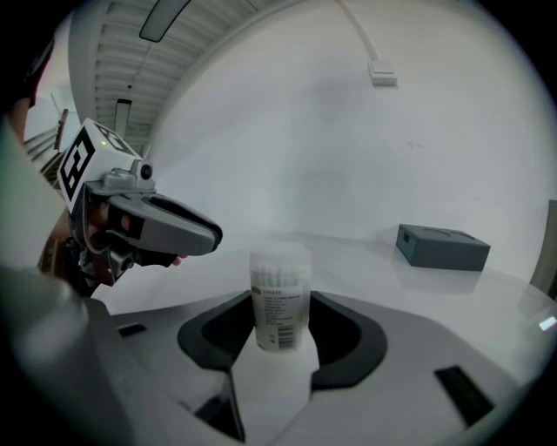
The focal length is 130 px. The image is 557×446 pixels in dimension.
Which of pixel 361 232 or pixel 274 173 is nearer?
pixel 361 232

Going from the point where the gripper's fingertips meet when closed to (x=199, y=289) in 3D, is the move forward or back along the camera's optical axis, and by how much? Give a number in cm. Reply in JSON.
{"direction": "forward", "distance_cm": 12.6}

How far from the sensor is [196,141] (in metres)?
0.726

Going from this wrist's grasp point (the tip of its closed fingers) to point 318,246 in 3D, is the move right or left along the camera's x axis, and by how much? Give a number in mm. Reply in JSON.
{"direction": "right", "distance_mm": 120}

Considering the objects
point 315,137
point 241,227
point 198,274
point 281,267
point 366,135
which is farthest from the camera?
point 241,227

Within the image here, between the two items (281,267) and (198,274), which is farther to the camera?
(198,274)

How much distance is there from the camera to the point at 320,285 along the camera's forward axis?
0.217 m

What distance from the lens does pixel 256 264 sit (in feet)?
0.279

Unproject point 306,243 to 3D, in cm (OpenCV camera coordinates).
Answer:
(8.4, 5.9, 41.1)

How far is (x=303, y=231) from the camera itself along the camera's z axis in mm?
503

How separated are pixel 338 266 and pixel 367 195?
25.5 cm

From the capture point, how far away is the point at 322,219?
45.7 centimetres

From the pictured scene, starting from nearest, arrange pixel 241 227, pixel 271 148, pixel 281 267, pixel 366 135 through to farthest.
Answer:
pixel 281 267
pixel 366 135
pixel 271 148
pixel 241 227

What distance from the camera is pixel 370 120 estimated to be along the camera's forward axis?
29.9cm

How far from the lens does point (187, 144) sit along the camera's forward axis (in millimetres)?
791

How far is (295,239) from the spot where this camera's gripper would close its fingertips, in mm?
345

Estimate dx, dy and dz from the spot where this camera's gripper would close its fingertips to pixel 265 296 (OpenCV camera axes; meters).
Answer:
(-0.003, -0.005, -0.026)

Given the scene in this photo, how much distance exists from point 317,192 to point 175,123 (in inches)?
58.74

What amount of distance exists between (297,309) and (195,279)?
0.946ft

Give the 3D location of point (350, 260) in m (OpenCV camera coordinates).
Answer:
(0.169, 0.085, 0.290)

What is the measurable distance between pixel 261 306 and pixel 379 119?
0.541 meters

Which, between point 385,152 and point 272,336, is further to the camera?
point 385,152

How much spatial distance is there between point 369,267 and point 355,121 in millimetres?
436

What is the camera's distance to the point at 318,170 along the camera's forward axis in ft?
1.393

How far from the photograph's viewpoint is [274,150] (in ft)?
1.585

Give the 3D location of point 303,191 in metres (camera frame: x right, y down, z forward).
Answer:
(0.084, -0.123, 0.468)

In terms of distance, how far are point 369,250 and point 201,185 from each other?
962mm
